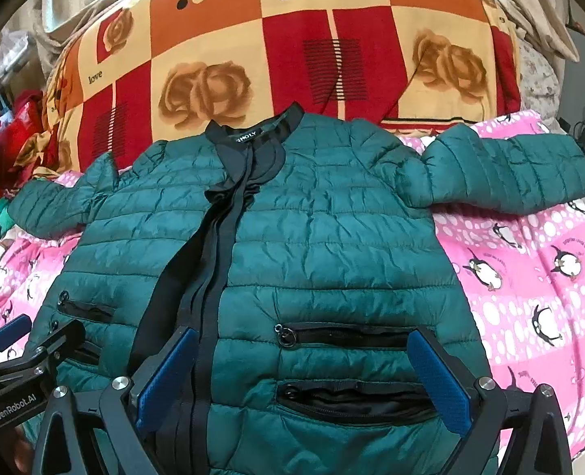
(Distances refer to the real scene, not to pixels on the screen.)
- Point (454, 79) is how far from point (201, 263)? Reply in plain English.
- Going straight from point (201, 263) to point (454, 79) covers 0.572 metres.
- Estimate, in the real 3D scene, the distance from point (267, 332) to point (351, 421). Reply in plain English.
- The real-world distance between point (267, 332) and point (351, 421) is approximately 0.083 metres.
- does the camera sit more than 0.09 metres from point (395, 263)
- Yes.
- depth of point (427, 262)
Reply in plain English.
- The camera is separated from point (427, 262) by 0.194 metres.
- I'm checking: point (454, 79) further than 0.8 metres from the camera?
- No.
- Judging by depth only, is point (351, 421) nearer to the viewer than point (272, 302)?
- Yes.
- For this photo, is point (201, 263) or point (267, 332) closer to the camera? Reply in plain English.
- Point (201, 263) and point (267, 332) differ in depth, and the closer of them is point (267, 332).
